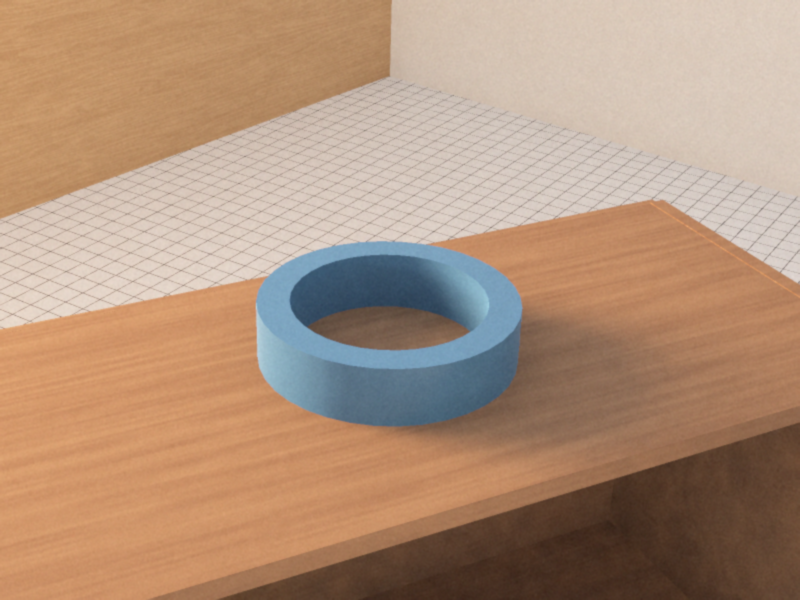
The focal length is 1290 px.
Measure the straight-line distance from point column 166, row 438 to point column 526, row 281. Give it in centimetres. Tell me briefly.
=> Close to 18.4 centimetres.
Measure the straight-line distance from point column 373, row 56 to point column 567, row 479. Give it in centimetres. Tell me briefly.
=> Close to 405.4 centimetres.
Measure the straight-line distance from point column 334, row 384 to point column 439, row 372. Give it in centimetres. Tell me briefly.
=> Close to 3.7 centimetres.
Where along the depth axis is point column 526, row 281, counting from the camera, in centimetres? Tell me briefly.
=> About 55.9 centimetres.
